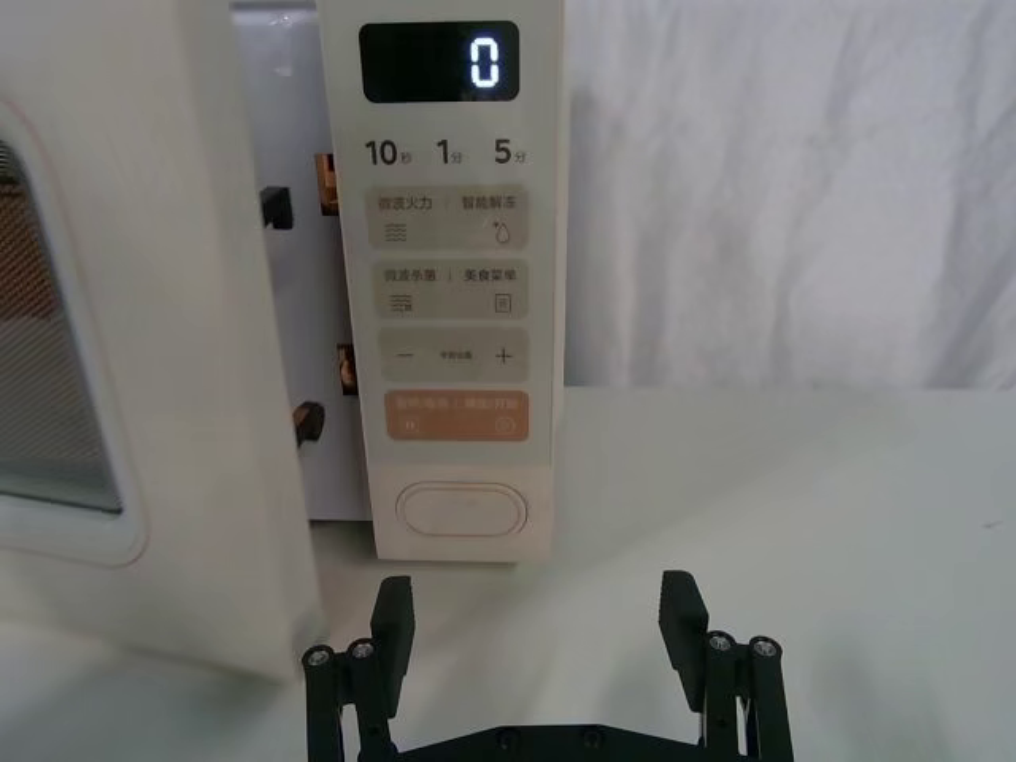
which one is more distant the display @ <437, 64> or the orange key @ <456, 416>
The orange key is the farther one.
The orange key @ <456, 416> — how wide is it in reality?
I'd put it at 2.3 centimetres.
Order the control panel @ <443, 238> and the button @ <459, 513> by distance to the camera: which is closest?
The control panel is closer.
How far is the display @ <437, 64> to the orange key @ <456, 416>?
13.0 centimetres
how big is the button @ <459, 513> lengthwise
I'd put the button @ <459, 513> at 5.8 centimetres.
